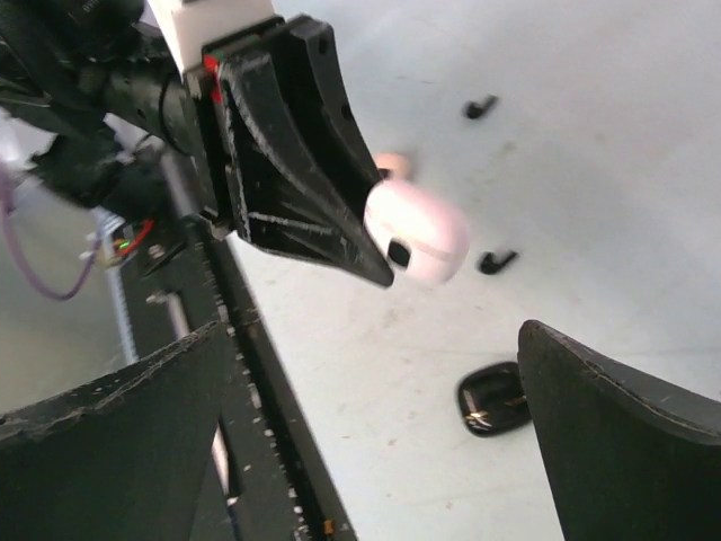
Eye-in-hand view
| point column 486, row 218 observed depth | 38.8 cm |
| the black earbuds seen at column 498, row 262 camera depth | 36.8 cm |
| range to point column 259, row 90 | 20.5 cm |
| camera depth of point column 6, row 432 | 7.1 cm |
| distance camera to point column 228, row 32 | 21.3 cm |
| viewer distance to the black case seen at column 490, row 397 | 31.4 cm |
